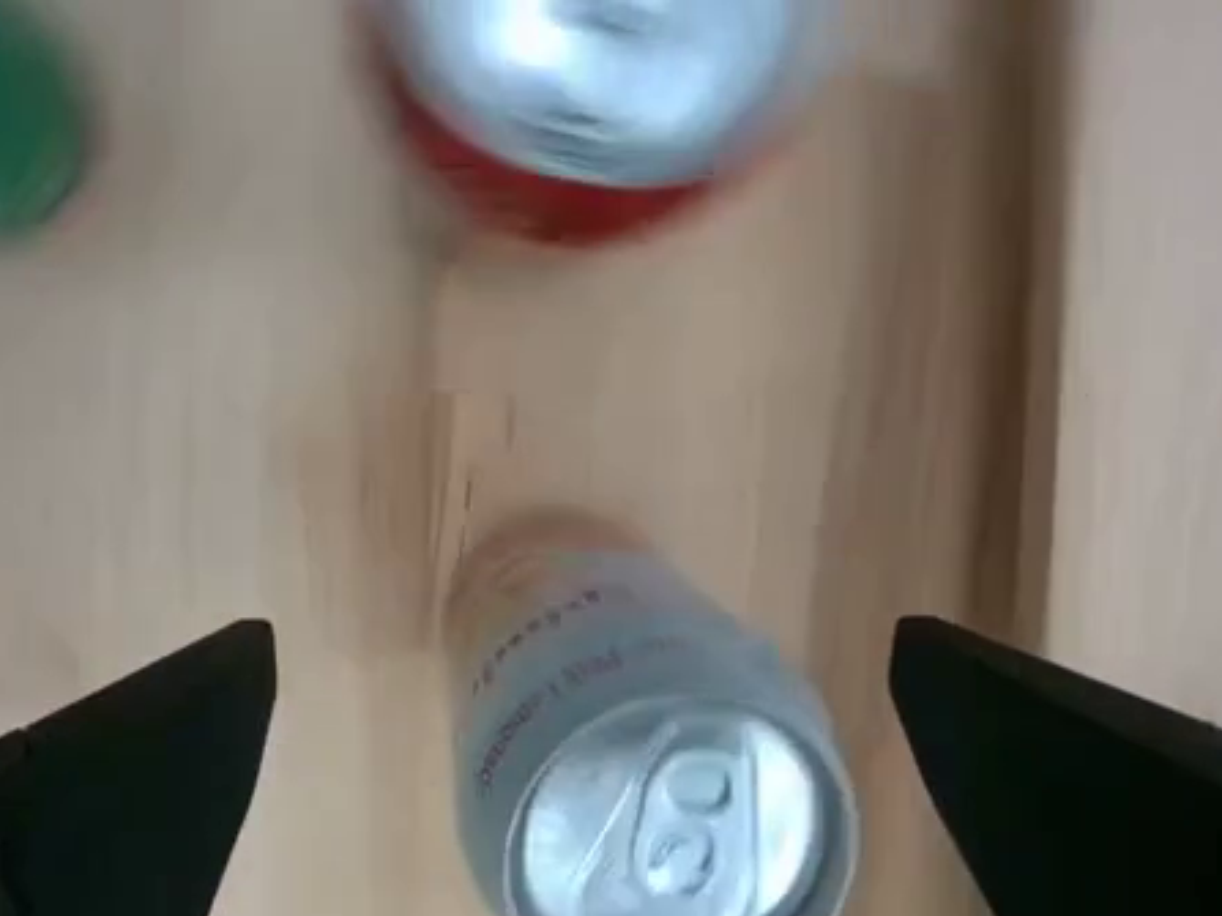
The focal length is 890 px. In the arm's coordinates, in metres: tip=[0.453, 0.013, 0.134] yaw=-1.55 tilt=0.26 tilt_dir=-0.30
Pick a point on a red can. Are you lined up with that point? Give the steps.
Red can: pixel (580, 105)
Going straight down, the gripper lands at: (510, 512)
Error right in the image ≈ -0.002 m
Error up in the image ≈ 0.066 m
Image right, in the arm's axes = (cos(yaw), sin(yaw)) = (cos(-1.55), sin(-1.55)) = (0.021, -1.000)
Image up, in the arm's axes = (-sin(yaw), cos(yaw)) = (1.000, 0.021)
Move = error right * image right + error up * image up = -0.002 * (0.021, -1.000) + 0.066 * (1.000, 0.021) = (0.066, 0.003) m
Target = tip + move = (0.453, 0.013) + (0.066, 0.003) = (0.519, 0.016) m
Distance to move = sqrt(0.066^2 + 0.003^2) = 0.066 m
Lined up (within 0.02 m)? 0.066 >= 0.02, so no
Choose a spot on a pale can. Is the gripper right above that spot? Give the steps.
Pale can: pixel (654, 780)
Going straight down, the gripper lands at: (510, 512)
Error right in the image ≈ 0.011 m
Error up in the image ≈ -0.022 m
Image right, in the arm's axes = (cos(yaw), sin(yaw)) = (cos(-1.55), sin(-1.55)) = (0.021, -1.000)
Image up, in the arm's axes = (-sin(yaw), cos(yaw)) = (1.000, 0.021)
Move = error right * image right + error up * image up = 0.011 * (0.021, -1.000) + (-0.022) * (1.000, 0.021) = (-0.022, -0.011) m
Target = tip + move = (0.453, 0.013) + (-0.022, -0.011) = (0.431, 0.002) m
Distance to move = sqrt((-0.022)^2 + (-0.011)^2) = 0.025 m
Lined up (within 0.02 m)? 0.025 >= 0.02, so no
